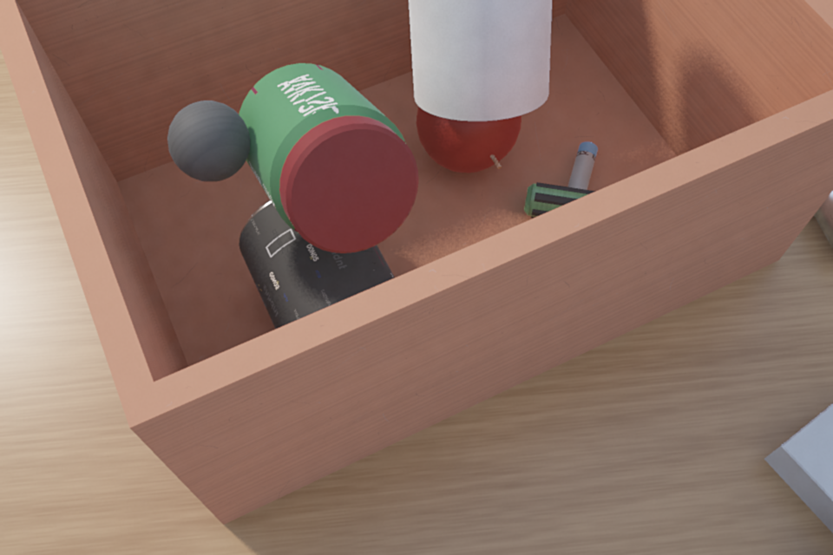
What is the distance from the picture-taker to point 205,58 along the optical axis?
1.684 feet

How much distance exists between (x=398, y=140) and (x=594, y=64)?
0.287m

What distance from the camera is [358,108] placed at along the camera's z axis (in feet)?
1.275

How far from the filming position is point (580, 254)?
14.81 inches

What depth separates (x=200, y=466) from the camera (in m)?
0.377

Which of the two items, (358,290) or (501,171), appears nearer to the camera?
(358,290)

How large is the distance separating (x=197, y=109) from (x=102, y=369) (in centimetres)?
19.2

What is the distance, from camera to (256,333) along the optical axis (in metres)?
0.513

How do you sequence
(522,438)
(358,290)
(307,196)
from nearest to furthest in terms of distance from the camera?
(307,196) → (358,290) → (522,438)

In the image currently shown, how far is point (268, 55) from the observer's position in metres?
0.536

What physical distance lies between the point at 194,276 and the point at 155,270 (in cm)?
2.6

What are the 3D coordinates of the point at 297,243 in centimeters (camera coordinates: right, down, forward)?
(-6.5, -1.9, 45.9)

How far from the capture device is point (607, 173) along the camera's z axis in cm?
57.0

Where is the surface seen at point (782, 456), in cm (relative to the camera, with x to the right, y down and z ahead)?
(20.1, 9.9, 46.0)

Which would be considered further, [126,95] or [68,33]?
[126,95]

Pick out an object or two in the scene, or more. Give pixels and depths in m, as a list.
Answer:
- jar (328, 159): 0.374 m

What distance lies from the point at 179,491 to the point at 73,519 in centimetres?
5.9

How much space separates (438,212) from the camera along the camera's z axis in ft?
1.821
